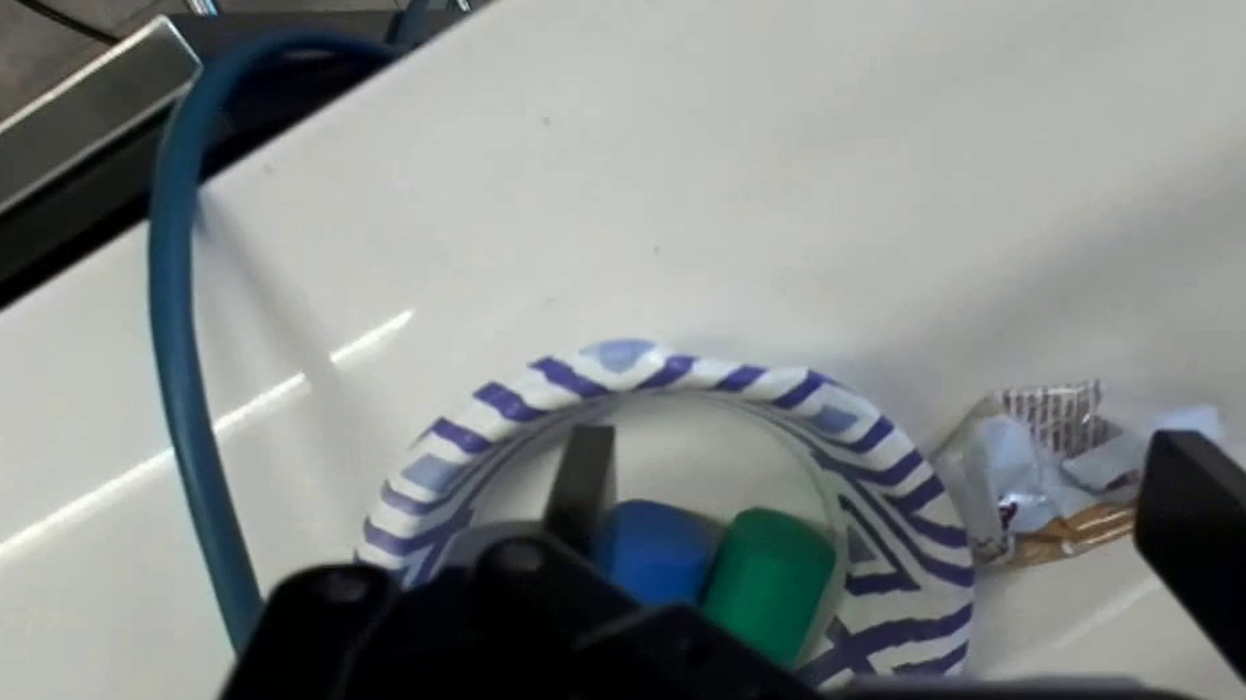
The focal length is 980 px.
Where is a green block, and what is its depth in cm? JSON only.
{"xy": [771, 572], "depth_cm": 24.9}
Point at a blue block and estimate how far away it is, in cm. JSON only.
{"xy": [652, 543], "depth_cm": 24.9}
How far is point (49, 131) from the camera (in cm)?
27.3
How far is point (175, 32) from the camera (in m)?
0.27
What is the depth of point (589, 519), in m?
0.13
